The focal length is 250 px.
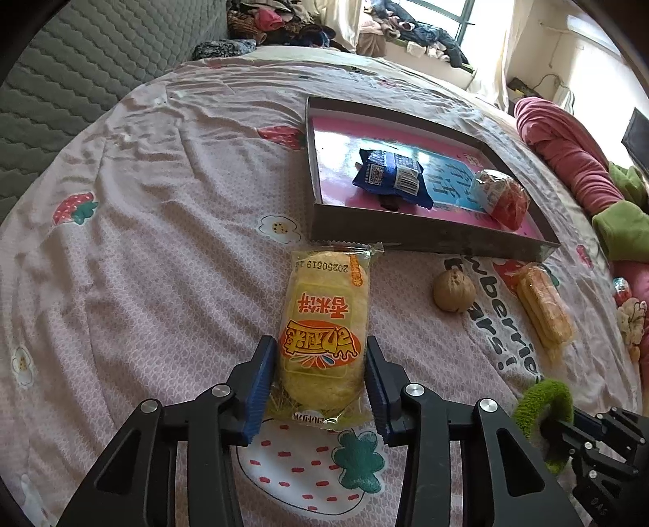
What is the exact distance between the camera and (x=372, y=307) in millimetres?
150

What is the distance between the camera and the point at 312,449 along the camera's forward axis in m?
0.100

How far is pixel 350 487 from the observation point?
0.090 meters

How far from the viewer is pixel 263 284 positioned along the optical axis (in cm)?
14.8

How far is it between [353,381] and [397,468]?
62 mm

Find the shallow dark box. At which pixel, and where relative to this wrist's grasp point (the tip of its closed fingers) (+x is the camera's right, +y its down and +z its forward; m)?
[426,237], offset (0.081, -0.065, 0.048)

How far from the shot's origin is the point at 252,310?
0.451 ft

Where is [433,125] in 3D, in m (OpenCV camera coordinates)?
(0.171, -0.232, 0.303)

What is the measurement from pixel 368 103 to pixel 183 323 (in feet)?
1.399

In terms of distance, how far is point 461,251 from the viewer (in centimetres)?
19.6

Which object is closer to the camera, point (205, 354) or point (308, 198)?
point (205, 354)

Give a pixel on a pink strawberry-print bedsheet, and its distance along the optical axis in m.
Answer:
(162, 226), 0.156 m

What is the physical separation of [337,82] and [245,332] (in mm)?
518

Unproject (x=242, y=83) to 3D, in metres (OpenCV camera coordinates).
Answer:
(-0.144, -0.357, 0.341)

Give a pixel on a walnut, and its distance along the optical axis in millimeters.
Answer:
[454, 291], 156 millimeters

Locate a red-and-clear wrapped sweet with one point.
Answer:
(503, 199)

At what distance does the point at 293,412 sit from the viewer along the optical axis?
0.092 m

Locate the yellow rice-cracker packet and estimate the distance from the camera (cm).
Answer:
(322, 332), 10.8 cm

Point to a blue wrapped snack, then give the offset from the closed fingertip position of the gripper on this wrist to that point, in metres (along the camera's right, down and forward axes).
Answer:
(391, 176), offset (0.060, -0.120, 0.063)

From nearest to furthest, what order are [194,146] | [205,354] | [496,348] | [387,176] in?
[205,354]
[496,348]
[387,176]
[194,146]

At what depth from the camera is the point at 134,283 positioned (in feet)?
0.417

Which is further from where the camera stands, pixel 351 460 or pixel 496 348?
pixel 496 348
